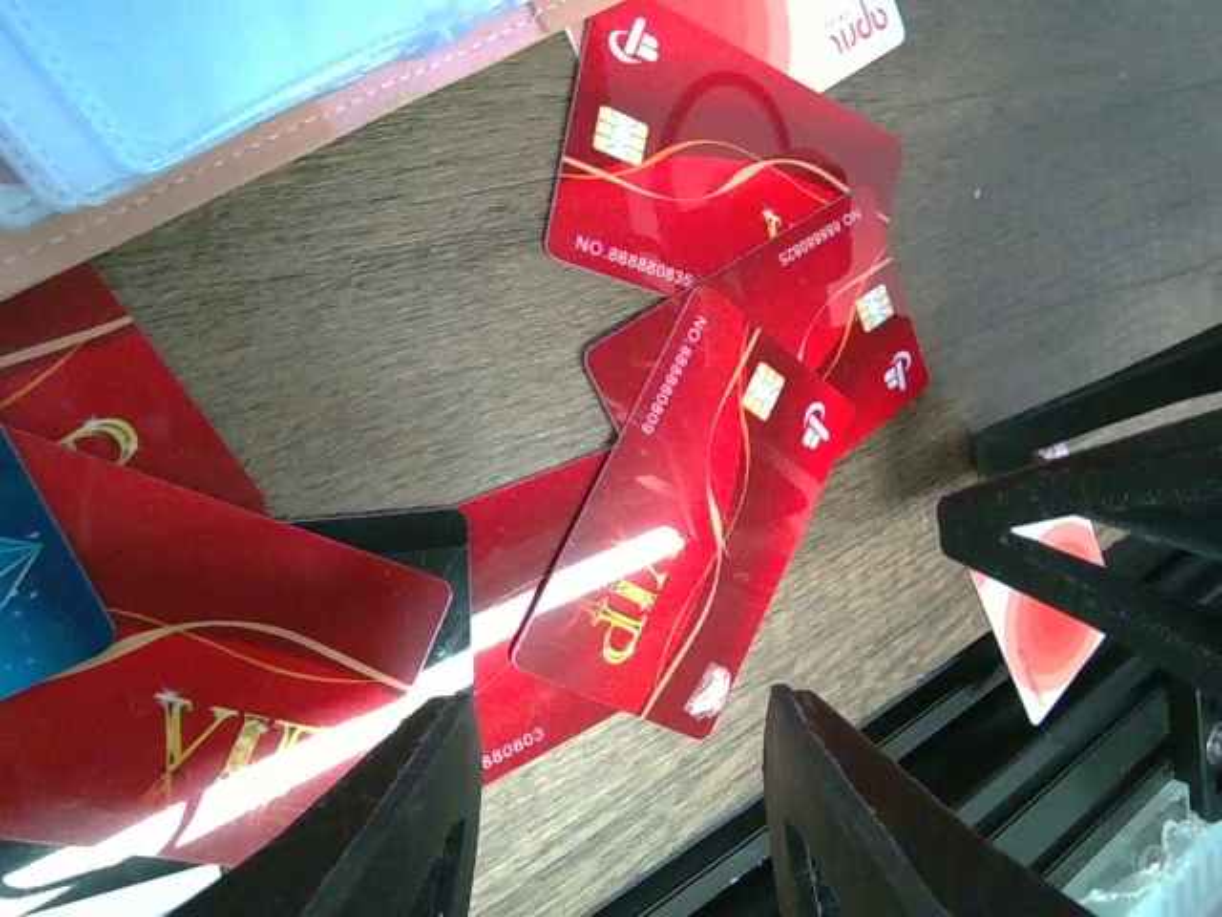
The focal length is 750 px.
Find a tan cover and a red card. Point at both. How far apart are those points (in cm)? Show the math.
Tan cover: pixel (65, 239), depth: about 10.1 cm
Red card: pixel (655, 597), depth: about 15.6 cm
Difference in the image plane: about 10.1 cm
Depth difference = 15.6 - 10.1 = 5.5 cm
Total distance = sqrt(difference in the image plane^2 + depth difference^2) = sqrt(10.1^2 + 5.5^2) = 11.5 cm
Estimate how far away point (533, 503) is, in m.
0.141
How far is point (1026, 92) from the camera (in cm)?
20.3
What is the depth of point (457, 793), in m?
0.084
